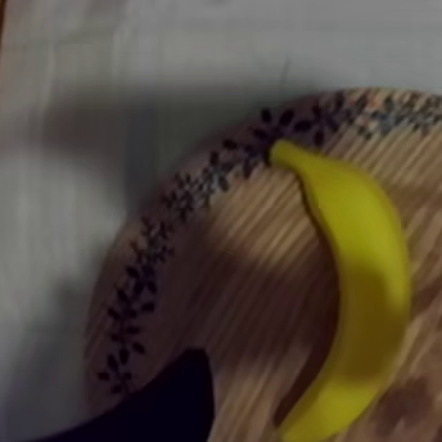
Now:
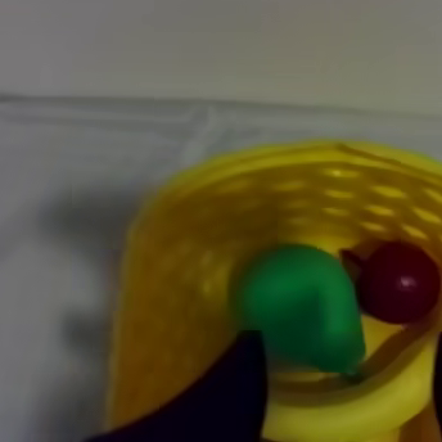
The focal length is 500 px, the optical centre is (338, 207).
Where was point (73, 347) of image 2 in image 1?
out of view
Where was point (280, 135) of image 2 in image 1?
out of view
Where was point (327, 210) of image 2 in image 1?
out of view
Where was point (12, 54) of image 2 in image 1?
out of view
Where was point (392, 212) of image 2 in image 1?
out of view
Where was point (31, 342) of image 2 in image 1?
out of view
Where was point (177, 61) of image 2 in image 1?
out of view
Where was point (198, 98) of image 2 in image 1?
out of view
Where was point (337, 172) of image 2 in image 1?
out of view
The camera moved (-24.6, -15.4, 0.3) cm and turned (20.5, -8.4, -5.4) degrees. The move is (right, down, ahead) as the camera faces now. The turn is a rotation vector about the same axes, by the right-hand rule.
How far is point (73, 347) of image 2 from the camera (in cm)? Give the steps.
Same point in image 1: out of view, so can't triangulate
Depth by eye ≈ 32.3 cm
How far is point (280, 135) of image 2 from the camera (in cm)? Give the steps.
Same point in image 1: out of view, so can't triangulate
Depth by eye ≈ 37.7 cm
